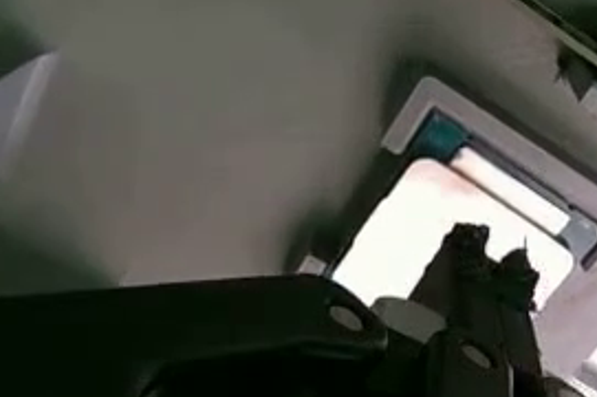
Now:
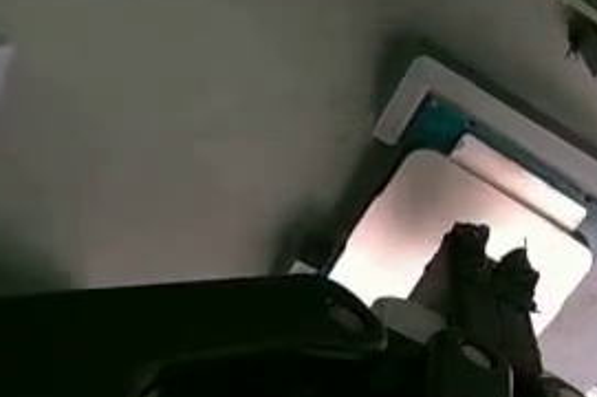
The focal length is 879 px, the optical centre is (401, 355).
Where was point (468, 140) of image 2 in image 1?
[466, 151]
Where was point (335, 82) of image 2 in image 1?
[348, 97]
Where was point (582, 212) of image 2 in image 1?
[566, 219]
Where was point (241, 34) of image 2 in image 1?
[265, 51]
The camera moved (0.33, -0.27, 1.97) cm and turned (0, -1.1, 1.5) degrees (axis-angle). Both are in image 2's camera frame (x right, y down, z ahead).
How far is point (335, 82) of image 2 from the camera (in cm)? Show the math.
In image 1: (348, 97)
Lens distortion: small
Corrected for the turn = (348, 97) rotated by (0, 1.1, -1.5) degrees = (358, 99)
Parallax in x = 358 - 335 = 23 px
Pixels from centre = 358 - 401 = -43 px
Depth = (focal length * move right - pixels from centre * move ahead) / parallax = (879 * 0.33 - (-43) * 1.97) / 23 = (290.07 - (-84.71)) / 23 = 374.78 / 23 = 16.3 cm
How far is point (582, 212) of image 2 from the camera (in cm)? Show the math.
In image 1: (566, 219)
Lens distortion: small
Corrected for the turn = (566, 219) rotated by (0, 1.1, -1.5) degrees = (580, 214)
Parallax in x = 580 - 582 = -2 px, too small to triangulate
Depth ~ 16.8 cm
